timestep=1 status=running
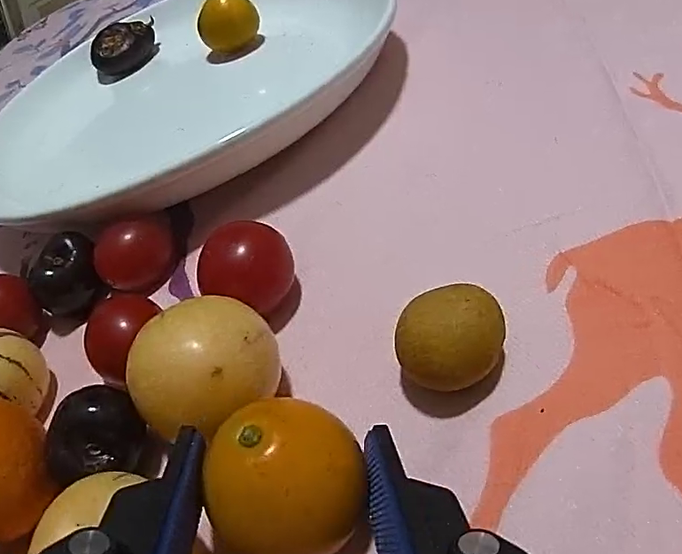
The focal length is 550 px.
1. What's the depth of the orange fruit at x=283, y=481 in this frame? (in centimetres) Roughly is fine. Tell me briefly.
It's roughly 10 cm from the lens.
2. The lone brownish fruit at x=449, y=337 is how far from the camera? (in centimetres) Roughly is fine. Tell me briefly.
I'd estimate 13 cm.
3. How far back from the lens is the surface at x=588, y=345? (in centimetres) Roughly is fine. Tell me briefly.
I'd estimate 14 cm.
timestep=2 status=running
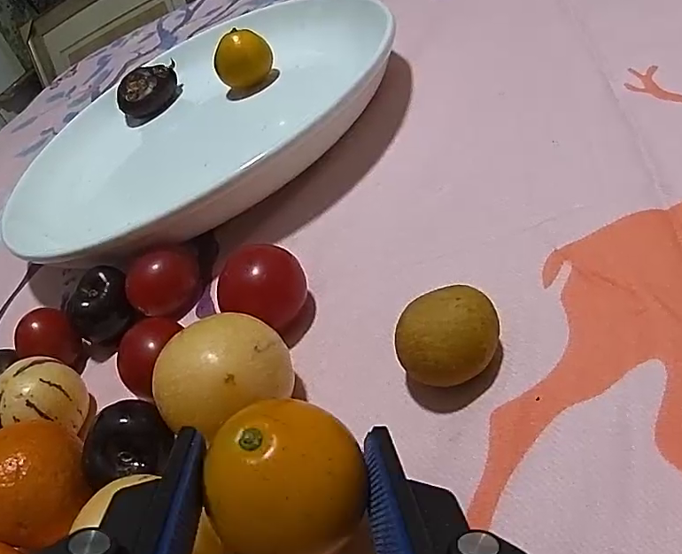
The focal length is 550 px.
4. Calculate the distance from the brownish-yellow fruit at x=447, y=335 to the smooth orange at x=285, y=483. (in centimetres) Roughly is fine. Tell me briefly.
The distance is about 6 cm.
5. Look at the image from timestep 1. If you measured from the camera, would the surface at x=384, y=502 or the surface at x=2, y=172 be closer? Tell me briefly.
The surface at x=384, y=502 is closer to the camera.
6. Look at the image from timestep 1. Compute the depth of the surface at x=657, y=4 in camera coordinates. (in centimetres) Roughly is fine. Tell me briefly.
Looks like 26 cm.
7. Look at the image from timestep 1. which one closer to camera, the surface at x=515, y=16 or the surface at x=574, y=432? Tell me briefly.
The surface at x=574, y=432, I think.
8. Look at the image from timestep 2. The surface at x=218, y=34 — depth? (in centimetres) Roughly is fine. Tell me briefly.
Estimated at 38 cm.
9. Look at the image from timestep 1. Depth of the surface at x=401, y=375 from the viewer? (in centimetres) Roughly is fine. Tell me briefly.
15 cm or so.
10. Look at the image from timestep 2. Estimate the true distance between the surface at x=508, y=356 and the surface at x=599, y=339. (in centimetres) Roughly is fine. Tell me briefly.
Around 3 cm.
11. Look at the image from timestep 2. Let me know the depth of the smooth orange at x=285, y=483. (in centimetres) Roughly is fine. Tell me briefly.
Approximately 10 cm.
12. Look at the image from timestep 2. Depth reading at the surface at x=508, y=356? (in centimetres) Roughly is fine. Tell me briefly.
It's roughly 15 cm from the lens.
